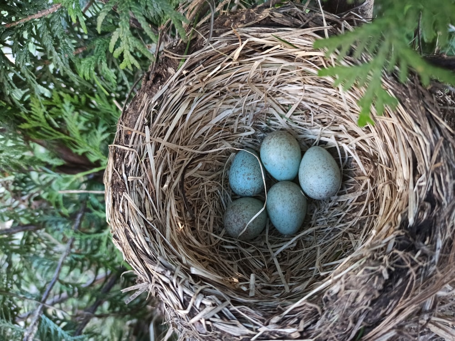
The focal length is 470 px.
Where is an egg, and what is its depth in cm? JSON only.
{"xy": [286, 207], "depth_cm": 25.9}
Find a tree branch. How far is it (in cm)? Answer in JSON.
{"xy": [98, 301], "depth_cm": 29.4}
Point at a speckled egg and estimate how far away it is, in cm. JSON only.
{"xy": [319, 173], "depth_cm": 25.2}
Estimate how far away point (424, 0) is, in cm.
17.0
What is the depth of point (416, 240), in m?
0.200
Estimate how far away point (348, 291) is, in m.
0.198
